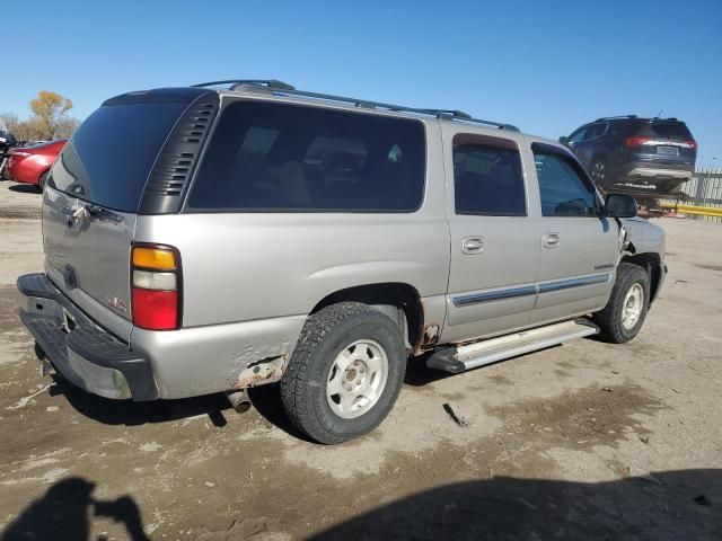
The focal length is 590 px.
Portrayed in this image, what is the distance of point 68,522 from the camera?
8.48 ft

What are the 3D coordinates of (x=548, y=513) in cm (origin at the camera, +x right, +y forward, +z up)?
(92, 287, -118)

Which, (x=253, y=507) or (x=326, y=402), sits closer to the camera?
(x=253, y=507)

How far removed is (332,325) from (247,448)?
87cm

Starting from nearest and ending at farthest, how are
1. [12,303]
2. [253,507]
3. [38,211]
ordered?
1. [253,507]
2. [12,303]
3. [38,211]

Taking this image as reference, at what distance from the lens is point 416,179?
12.0 feet

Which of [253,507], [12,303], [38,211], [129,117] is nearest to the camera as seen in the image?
[253,507]

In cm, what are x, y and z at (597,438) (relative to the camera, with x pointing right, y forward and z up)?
(149, 370, -106)

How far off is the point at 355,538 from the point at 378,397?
3.46ft

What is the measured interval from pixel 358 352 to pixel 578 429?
1585 millimetres

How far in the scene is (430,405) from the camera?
408 cm

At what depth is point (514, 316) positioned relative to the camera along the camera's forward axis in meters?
4.45

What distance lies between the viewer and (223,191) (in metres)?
2.83

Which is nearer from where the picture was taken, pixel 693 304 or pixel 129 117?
pixel 129 117

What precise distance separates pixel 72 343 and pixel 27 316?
100 centimetres

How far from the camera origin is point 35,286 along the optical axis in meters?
3.70

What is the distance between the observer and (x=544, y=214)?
14.8 ft

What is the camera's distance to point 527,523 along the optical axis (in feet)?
9.09

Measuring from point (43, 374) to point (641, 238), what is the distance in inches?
203

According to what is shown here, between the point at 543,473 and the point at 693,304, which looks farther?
the point at 693,304

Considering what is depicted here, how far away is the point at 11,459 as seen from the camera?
306 cm

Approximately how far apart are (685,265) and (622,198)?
7.16 m

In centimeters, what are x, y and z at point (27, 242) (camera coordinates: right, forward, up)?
(-513, 905, 43)
